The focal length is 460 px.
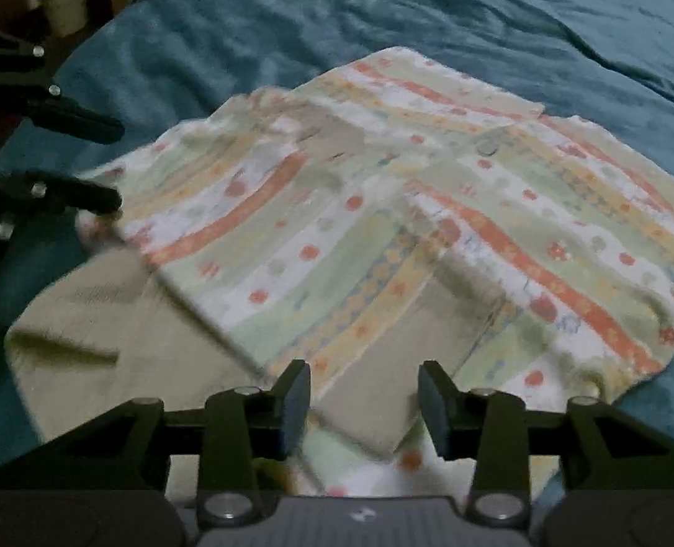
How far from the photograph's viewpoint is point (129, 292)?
0.662 ft

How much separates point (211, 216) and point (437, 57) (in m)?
0.276

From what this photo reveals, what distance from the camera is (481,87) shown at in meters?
0.348

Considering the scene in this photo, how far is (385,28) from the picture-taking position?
17.15 inches

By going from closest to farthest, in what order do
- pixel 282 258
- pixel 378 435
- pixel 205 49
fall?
pixel 378 435
pixel 282 258
pixel 205 49

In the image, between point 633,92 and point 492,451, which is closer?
point 492,451

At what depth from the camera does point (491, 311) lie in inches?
7.76

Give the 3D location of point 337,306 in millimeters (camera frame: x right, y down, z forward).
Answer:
(0, 15, 205)

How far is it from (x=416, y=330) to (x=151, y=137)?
0.778ft

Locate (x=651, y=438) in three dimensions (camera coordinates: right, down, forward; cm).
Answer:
(5.6, 3.0, 6.5)

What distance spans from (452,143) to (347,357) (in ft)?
0.538

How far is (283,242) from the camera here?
22.4cm

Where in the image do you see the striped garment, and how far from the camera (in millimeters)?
(424, 216), 230 millimeters

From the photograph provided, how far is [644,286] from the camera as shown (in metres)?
0.199

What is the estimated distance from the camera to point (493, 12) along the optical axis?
0.450 m

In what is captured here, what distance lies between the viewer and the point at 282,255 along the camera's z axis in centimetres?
22.0

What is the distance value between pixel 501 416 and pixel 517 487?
2.4cm

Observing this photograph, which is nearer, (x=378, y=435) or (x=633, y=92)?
(x=378, y=435)
